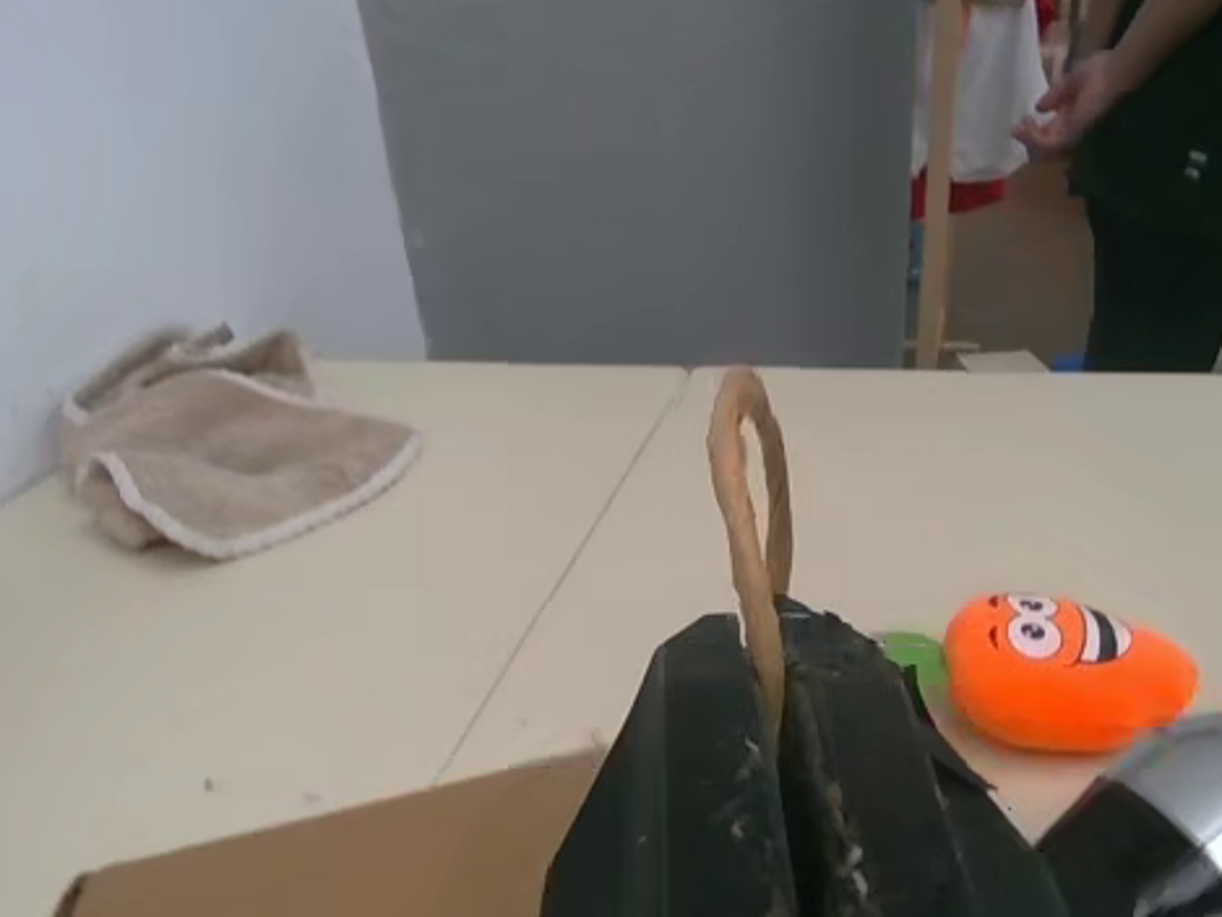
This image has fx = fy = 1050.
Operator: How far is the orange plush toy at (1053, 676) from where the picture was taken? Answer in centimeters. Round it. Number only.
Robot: 40
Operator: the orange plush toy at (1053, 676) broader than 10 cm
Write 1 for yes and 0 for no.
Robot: 0
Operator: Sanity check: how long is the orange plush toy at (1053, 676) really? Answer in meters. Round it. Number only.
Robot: 0.09
